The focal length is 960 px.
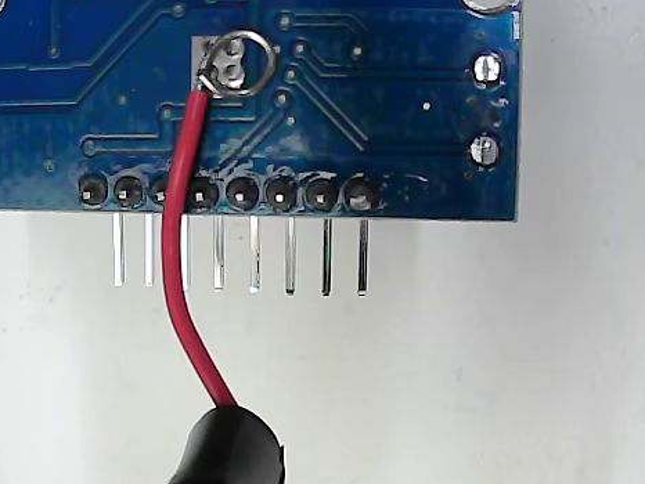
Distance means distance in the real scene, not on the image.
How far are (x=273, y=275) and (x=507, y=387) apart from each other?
0.192ft

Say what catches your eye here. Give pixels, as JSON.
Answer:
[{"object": "header pins", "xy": [255, 252]}, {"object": "red wire", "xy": [172, 246]}]

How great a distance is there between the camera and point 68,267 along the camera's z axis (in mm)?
216

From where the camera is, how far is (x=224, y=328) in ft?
0.706

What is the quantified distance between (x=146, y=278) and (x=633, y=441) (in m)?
0.120

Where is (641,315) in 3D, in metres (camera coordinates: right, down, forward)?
(0.072, 0.017, 0.206)

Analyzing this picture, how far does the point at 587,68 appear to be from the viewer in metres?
0.198

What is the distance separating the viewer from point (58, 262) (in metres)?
0.216

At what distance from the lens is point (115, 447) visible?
22.4 centimetres

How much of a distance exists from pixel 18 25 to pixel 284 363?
0.112 metres

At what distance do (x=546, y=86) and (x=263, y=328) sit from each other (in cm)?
8.2

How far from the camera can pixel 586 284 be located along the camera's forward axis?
0.677 feet

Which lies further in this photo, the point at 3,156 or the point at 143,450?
the point at 143,450

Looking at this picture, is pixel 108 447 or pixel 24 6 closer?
pixel 24 6

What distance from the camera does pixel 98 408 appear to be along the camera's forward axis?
0.729 ft

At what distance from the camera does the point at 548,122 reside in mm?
201

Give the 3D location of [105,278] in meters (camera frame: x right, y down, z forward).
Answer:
(-0.050, 0.008, 0.216)

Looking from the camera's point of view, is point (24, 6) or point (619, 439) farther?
point (619, 439)
